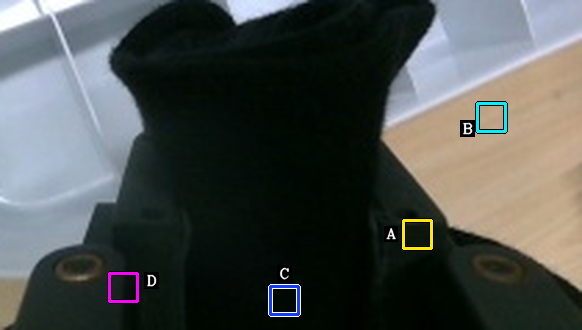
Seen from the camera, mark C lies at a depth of 8.7 cm.
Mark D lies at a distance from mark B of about 30.3 cm.
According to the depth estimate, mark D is 6.7 cm from the camera.
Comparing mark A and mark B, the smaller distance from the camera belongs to mark A.
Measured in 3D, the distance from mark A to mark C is 2.0 cm.
